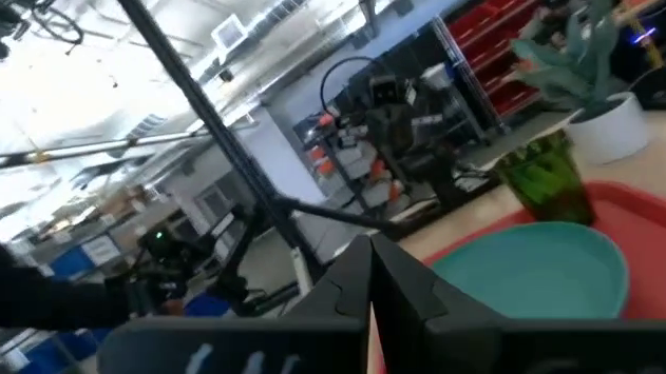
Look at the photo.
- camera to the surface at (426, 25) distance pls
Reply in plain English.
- Somewhere near 3.93 m.
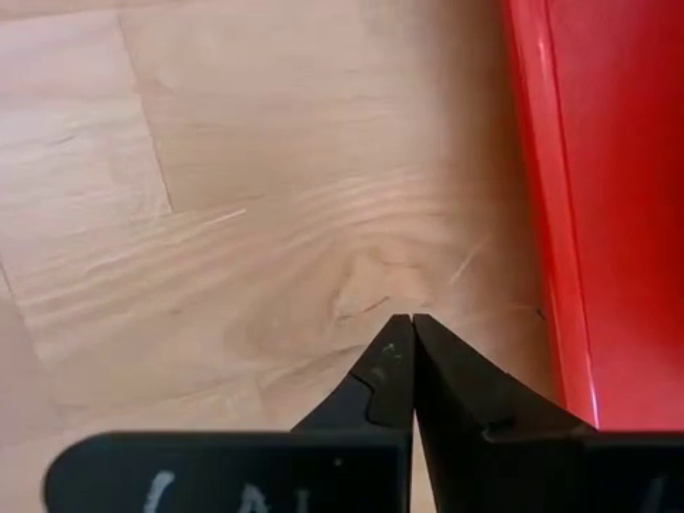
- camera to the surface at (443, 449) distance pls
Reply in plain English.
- Somewhere near 0.07 m.
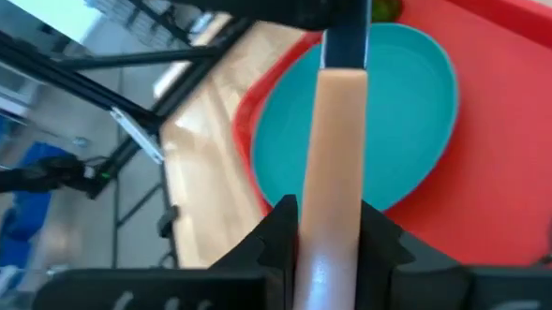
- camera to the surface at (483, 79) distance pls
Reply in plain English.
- Somewhere near 0.29 m.
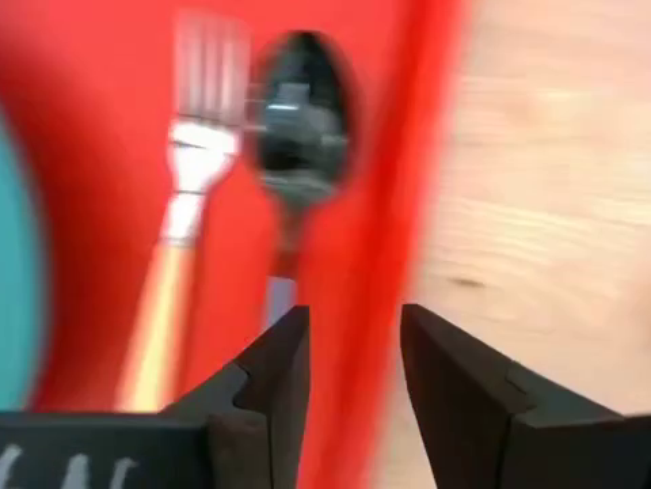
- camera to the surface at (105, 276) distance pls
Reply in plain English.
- Somewhere near 0.19 m.
